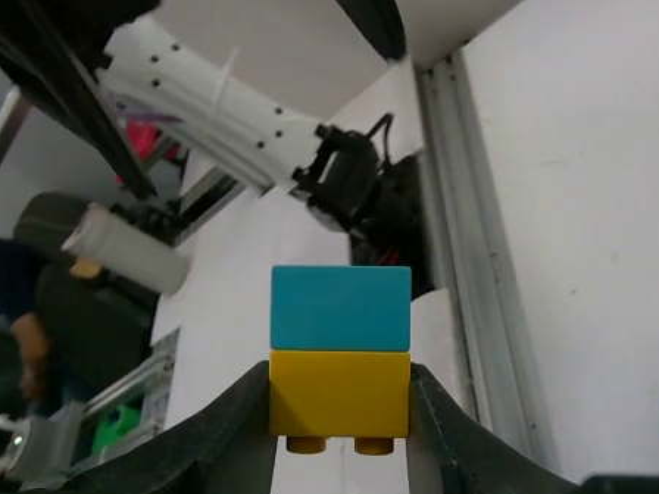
approx. length of the lego at [343, 308] ... 3 cm
the lego at [343, 308] span across ... 2 cm
distance camera to the yellow brick at [327, 393] ... 13 cm
distance from camera to the lego at [343, 308] ... 13 cm
